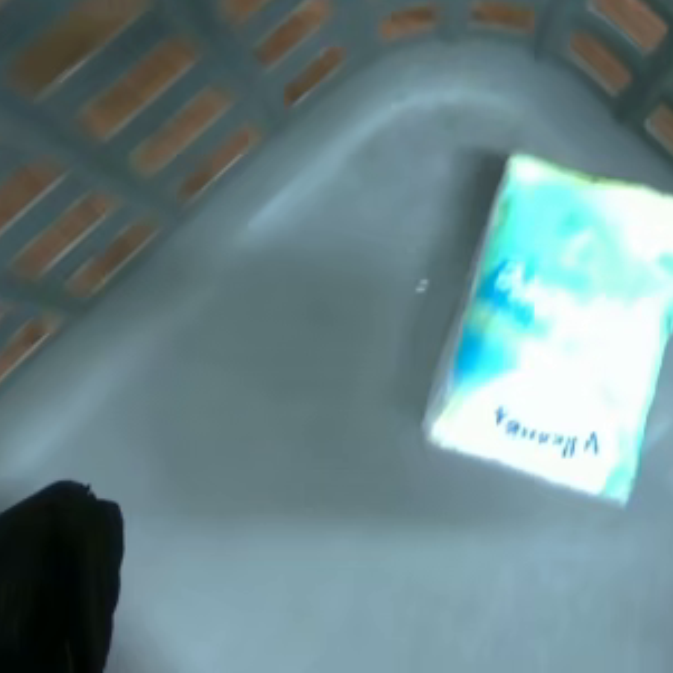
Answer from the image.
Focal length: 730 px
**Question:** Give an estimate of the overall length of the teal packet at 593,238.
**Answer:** Around 75 millimeters.

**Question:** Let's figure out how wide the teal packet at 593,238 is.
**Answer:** Around 49 millimeters.

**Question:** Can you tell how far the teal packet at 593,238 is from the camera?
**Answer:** Around 178 millimeters.

